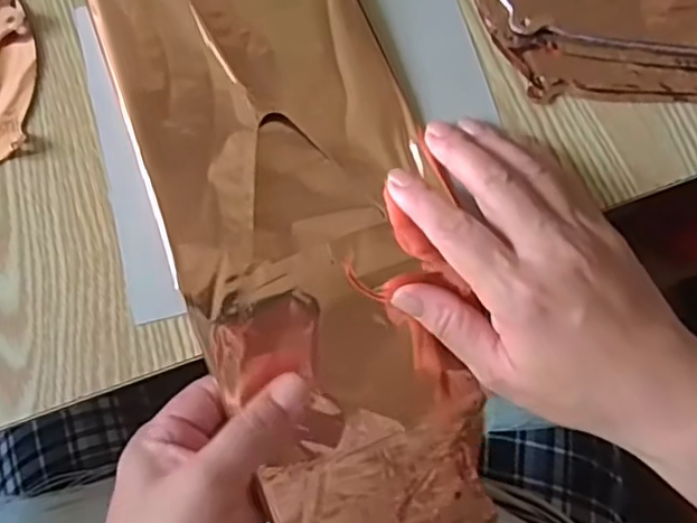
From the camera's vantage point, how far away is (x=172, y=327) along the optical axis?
0.986ft

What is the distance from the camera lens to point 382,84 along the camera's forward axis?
0.330 meters

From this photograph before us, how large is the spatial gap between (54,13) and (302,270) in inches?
7.29

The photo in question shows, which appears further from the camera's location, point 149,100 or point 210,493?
point 149,100

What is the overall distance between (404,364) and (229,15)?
0.190m

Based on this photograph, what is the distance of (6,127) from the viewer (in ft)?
1.020

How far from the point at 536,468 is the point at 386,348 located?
21.1 cm

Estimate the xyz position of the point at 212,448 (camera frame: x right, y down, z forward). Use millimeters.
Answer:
(-52, 70, 258)

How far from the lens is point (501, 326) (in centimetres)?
28.8

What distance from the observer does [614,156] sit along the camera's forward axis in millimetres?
340

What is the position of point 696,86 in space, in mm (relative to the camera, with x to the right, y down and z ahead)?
(175, -90, 353)

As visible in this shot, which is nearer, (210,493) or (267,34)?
(210,493)

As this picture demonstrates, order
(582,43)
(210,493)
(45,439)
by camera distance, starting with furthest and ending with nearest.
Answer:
1. (45,439)
2. (582,43)
3. (210,493)

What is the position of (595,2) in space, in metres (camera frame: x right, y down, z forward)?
(0.127, -0.135, 0.354)

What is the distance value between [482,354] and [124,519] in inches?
6.23

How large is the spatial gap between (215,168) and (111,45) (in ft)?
0.272

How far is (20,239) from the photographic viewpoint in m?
0.302

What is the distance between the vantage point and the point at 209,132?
0.311 m

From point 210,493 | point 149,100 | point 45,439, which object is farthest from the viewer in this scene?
point 45,439

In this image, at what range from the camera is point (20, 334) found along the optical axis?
0.294 metres

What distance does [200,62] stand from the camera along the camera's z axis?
0.316m

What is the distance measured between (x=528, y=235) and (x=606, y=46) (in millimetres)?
133

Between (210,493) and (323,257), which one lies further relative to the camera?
(323,257)
